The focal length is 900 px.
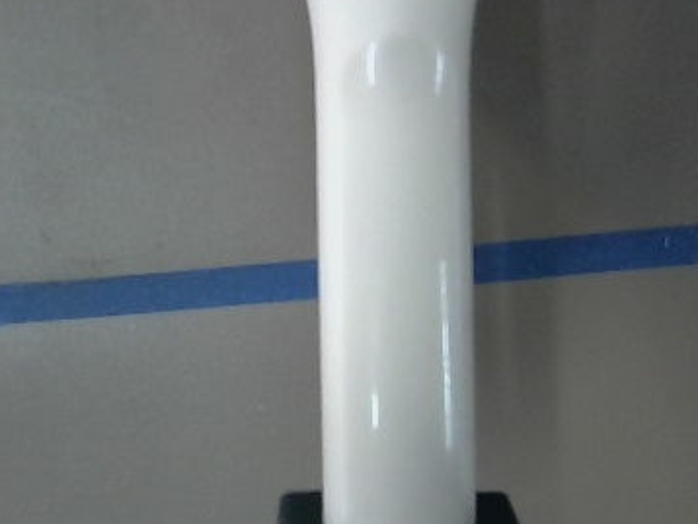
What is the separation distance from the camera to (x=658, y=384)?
0.22 meters

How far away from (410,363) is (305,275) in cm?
7.2

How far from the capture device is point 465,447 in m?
0.14

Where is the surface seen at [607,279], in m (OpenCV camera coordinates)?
(0.060, 0.004, 0.213)

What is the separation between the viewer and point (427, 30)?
5.40 inches

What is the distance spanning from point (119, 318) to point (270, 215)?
0.04 metres

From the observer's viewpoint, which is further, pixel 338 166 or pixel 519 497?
pixel 519 497

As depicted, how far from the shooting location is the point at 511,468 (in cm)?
23.0

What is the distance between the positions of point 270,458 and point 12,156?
3.72 inches

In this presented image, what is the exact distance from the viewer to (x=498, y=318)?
0.21m

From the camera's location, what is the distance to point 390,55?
13.7 centimetres

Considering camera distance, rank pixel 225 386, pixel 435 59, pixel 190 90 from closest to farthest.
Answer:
pixel 435 59 < pixel 190 90 < pixel 225 386

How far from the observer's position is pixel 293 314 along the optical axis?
212mm

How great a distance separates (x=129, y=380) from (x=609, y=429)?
118 mm

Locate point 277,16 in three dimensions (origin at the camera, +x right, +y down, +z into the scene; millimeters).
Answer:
(-15, -52, 188)

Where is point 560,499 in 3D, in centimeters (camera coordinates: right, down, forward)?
(5.4, 6.0, 23.4)

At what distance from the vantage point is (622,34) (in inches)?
7.58

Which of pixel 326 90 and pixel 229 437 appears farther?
pixel 229 437

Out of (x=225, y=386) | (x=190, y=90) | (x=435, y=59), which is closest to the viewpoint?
(x=435, y=59)

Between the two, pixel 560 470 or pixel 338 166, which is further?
pixel 560 470

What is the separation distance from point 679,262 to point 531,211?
3.8 cm

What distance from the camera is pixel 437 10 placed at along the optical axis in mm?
137
